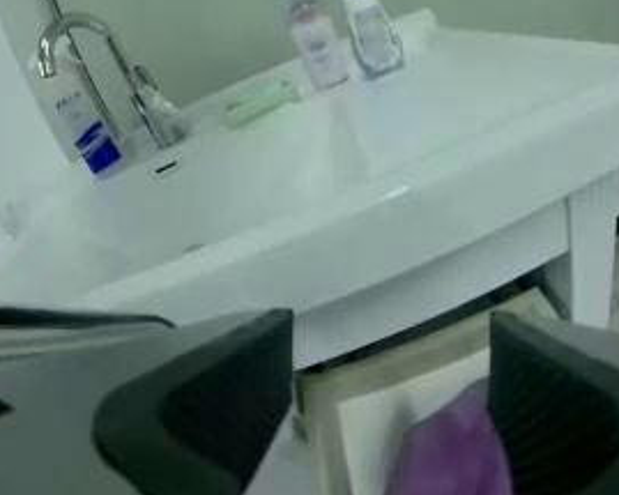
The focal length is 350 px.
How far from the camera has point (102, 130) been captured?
549 millimetres

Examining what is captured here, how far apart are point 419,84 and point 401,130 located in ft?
0.345

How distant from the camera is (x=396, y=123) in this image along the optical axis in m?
0.278

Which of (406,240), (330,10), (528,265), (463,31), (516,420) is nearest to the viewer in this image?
(516,420)

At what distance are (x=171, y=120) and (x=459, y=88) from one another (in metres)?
0.441

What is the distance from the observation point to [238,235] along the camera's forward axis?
191 millimetres

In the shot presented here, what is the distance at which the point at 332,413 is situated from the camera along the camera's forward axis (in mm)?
378

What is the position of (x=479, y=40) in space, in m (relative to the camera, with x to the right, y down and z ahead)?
(0.202, -0.244, 0.332)

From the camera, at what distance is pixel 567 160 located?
0.470 feet

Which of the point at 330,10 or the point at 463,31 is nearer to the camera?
the point at 463,31

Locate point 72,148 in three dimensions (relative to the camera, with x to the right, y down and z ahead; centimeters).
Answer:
(-50.0, -17.1, 66.7)

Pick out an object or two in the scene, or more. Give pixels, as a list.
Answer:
- sink [337,180]

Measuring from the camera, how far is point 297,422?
1.181 ft

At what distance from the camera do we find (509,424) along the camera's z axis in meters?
0.087

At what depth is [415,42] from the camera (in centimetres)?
46.4

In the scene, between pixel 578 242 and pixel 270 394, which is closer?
pixel 270 394

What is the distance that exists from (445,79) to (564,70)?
0.135m

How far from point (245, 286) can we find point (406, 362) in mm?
230
